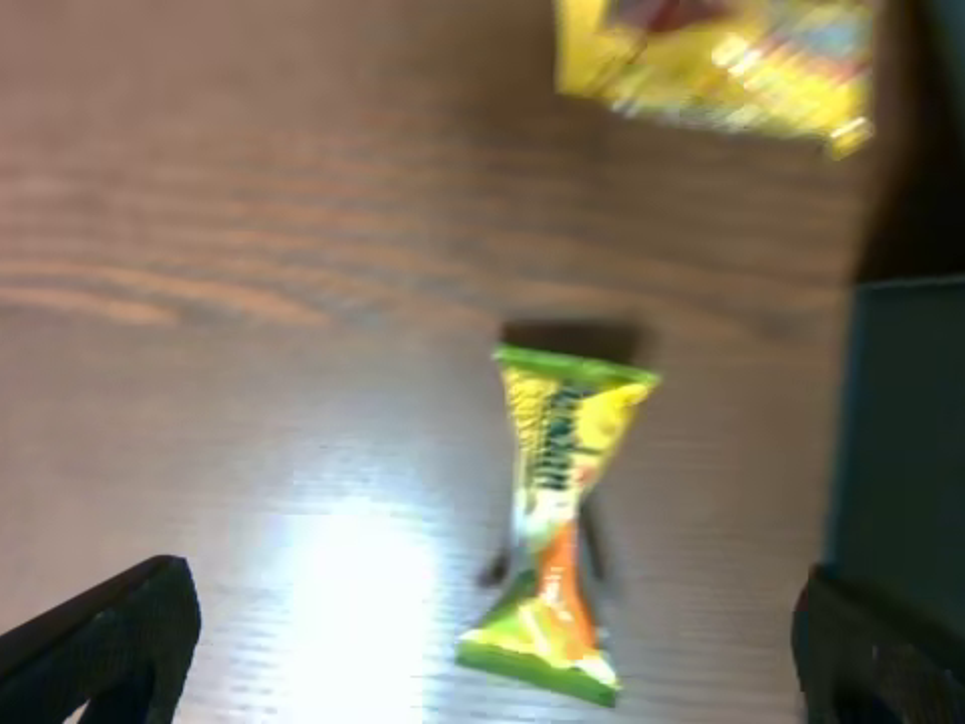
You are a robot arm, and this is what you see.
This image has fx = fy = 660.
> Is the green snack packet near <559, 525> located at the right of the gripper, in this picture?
Yes
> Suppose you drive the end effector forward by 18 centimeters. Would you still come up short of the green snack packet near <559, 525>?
No
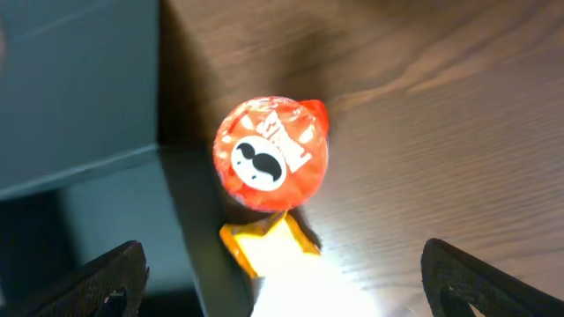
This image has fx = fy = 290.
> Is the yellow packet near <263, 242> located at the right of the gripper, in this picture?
No
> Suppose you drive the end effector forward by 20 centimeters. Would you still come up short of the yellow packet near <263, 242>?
No
